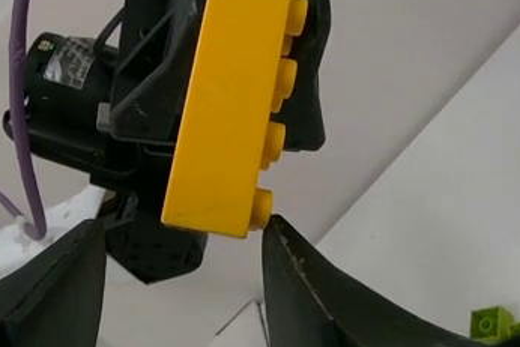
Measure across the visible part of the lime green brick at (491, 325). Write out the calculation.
True span ≈ 3.5 cm
Endpoints: (471, 325), (511, 325)
Span in pixels = 511 - 471 = 40 px
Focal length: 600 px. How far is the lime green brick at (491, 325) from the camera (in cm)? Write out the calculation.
Depth = focal length × true span / span in pixels = 600 × 3.5 / 40 = 52.5 cm
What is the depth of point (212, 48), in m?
0.133
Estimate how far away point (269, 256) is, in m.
0.128
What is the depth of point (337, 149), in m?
0.851
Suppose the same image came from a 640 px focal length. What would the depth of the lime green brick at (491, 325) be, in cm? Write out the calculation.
Depth = focal length × true span / span in pixels = 640 × 3.5 / 40 = 56.0 cm
